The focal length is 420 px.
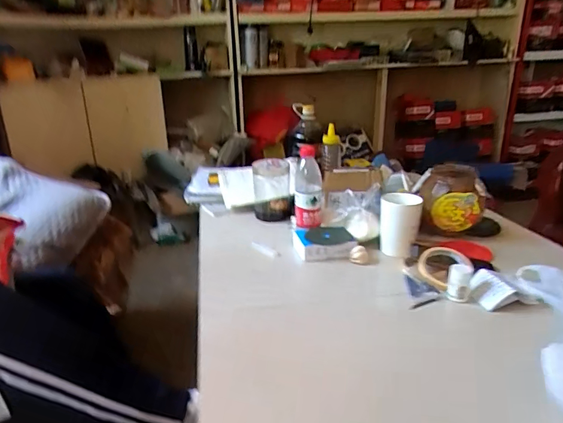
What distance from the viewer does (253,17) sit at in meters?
2.46

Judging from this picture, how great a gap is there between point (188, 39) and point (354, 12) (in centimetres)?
99.2

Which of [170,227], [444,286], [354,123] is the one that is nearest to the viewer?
[444,286]

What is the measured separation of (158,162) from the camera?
2102 mm

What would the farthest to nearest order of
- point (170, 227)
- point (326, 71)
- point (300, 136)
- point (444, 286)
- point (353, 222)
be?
point (326, 71) > point (170, 227) > point (300, 136) > point (353, 222) > point (444, 286)

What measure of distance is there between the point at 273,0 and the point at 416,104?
1093 millimetres

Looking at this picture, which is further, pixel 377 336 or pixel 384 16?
pixel 384 16

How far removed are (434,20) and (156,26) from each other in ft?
5.07

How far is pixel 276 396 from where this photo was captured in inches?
29.87

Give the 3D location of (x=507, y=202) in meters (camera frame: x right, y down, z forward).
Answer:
(1.234, -0.048, 2.395)

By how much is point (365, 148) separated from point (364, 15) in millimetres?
790

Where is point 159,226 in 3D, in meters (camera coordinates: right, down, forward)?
(-0.625, 0.075, 2.075)

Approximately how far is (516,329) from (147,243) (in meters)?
1.71

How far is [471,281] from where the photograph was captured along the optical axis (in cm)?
75.7

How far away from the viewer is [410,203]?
35.68 inches

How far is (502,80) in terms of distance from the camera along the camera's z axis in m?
2.55

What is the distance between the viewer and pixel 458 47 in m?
2.45

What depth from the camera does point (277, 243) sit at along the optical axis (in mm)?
1002

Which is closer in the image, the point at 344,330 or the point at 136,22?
the point at 344,330

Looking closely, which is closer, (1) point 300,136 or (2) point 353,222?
(2) point 353,222

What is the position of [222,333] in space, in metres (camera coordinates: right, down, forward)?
(-0.110, 0.224, 0.758)

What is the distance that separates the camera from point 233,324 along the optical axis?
29.82 inches

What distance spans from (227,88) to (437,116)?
1351 millimetres
